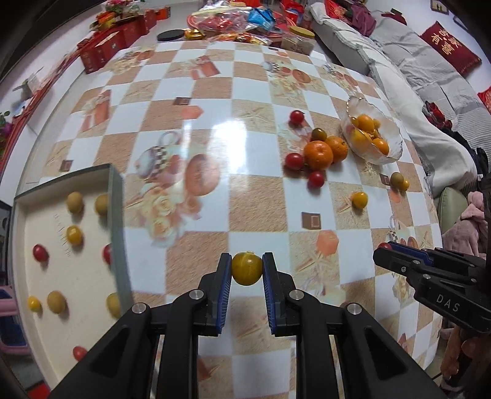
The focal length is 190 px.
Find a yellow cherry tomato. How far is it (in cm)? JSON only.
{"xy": [247, 268], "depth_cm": 10.9}
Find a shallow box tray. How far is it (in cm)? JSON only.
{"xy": [118, 214], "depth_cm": 16.3}
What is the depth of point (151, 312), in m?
0.067
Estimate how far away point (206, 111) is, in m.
0.237
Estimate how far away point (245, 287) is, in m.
0.177
